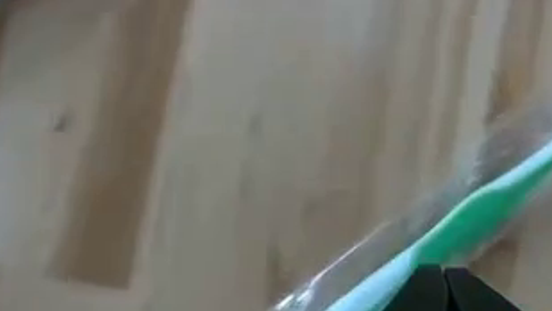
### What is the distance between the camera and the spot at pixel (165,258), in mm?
161 mm

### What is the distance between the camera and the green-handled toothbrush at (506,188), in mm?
155 mm

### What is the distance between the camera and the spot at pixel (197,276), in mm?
160 mm

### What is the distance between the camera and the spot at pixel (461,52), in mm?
163 mm

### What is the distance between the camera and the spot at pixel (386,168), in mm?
160 mm

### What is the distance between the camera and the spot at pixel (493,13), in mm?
164 mm

